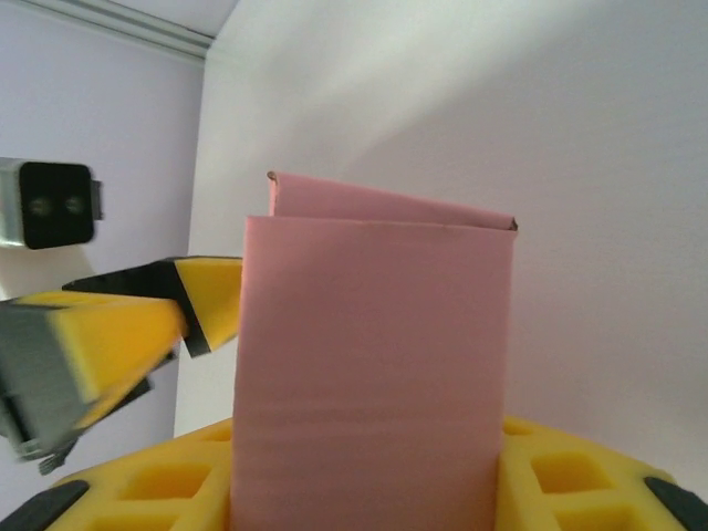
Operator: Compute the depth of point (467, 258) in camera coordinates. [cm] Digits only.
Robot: 6.4
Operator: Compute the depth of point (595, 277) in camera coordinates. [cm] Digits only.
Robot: 12.6
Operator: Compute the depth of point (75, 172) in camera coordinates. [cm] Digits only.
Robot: 22.8
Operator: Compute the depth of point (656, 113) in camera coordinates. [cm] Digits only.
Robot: 11.5
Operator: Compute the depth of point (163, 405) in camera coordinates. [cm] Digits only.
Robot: 68.7
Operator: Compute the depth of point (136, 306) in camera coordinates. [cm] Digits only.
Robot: 16.9
